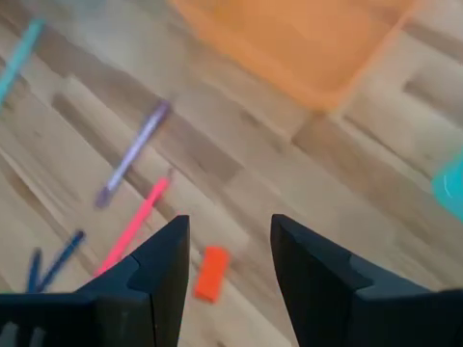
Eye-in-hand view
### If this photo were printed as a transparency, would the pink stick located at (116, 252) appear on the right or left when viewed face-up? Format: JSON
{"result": "left"}

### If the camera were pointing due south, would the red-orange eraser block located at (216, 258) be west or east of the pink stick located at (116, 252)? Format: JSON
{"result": "west"}

